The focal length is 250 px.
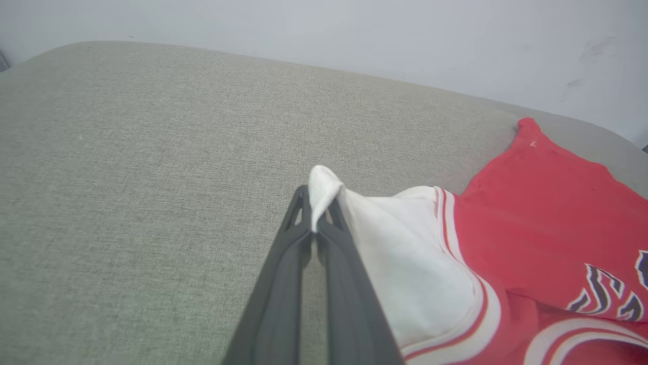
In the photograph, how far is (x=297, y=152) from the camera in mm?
229

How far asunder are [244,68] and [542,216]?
38.5 cm

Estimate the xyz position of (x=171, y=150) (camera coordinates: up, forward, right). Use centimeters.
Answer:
(2.0, 20.7, -12.6)

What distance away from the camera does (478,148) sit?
0.288 meters

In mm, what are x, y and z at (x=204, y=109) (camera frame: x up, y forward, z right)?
(67, 255, -120)

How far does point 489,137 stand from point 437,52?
36.2cm

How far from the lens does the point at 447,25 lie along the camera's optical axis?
1.764ft

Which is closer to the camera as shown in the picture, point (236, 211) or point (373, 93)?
point (236, 211)

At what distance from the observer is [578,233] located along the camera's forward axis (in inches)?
8.14

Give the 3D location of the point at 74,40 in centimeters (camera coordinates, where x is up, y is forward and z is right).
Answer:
(30.6, 53.3, -56.3)

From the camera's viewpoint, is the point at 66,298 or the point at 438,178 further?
the point at 438,178

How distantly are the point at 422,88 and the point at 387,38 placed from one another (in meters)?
0.219

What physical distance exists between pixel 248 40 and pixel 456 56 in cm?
48.9

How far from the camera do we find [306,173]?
0.699ft

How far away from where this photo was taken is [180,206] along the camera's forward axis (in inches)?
6.88

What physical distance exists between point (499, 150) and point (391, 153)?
152 millimetres

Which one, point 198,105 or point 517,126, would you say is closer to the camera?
point 198,105

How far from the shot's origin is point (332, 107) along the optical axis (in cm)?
29.8

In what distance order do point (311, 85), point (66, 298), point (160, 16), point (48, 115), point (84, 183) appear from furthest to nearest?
point (160, 16)
point (311, 85)
point (48, 115)
point (84, 183)
point (66, 298)

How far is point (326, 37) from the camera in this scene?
21.64 inches

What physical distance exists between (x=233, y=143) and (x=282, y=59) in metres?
0.428

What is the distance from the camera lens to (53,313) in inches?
4.89

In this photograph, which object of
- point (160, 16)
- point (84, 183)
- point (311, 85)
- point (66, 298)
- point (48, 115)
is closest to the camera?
point (66, 298)
